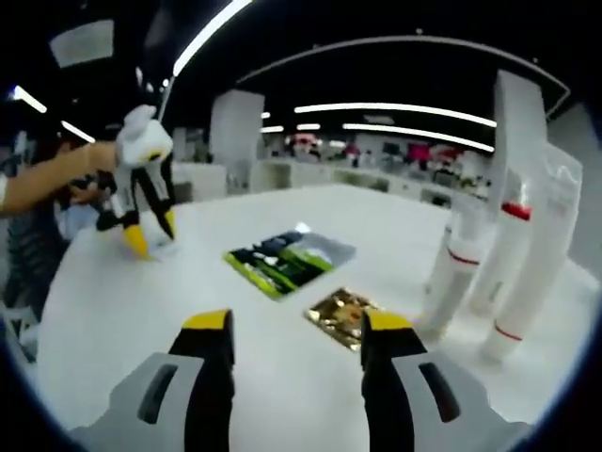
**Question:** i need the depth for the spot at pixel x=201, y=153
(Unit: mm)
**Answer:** 4007 mm

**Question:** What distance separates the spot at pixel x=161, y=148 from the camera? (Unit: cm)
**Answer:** 20.3 cm

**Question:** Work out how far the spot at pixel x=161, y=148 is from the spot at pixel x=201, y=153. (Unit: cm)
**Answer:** 460.6 cm

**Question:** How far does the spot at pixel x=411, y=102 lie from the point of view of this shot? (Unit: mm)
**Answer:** 3092 mm

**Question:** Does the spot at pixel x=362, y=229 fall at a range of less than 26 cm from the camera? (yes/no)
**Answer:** no

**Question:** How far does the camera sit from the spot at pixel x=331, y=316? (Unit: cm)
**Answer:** 17.2 cm

